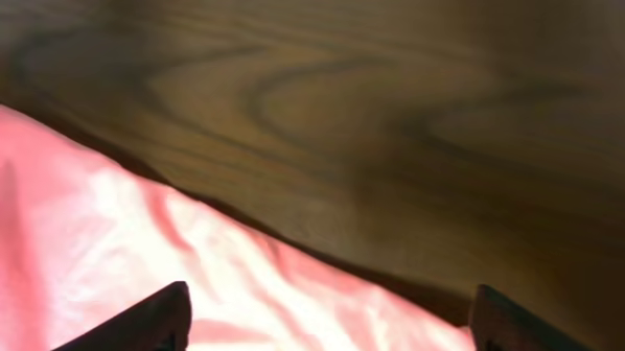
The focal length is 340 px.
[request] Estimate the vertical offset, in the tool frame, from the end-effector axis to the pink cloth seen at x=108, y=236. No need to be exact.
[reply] Go 5 cm down.
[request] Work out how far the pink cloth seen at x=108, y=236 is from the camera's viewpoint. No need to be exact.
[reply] Looks like 22 cm.
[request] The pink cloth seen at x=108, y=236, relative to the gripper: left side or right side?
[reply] Left, no doubt.
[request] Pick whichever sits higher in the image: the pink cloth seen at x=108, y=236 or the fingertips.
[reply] In the image, the pink cloth seen at x=108, y=236 appears higher than the fingertips.
